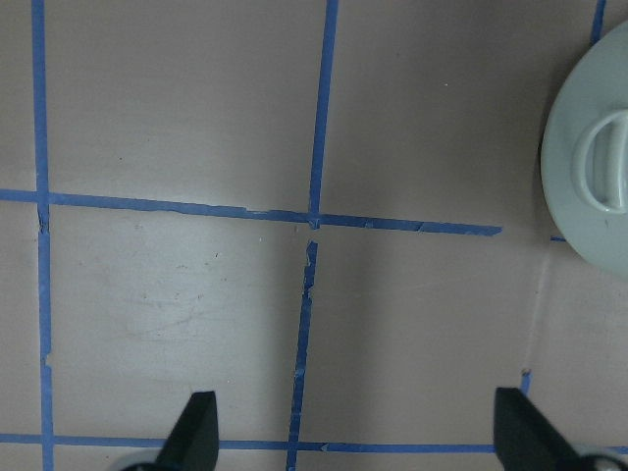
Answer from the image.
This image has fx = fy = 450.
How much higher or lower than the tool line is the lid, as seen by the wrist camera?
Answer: up 10.5 centimeters
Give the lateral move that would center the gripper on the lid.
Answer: right 17.1 centimeters
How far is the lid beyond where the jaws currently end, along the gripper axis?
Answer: 16.6 centimeters
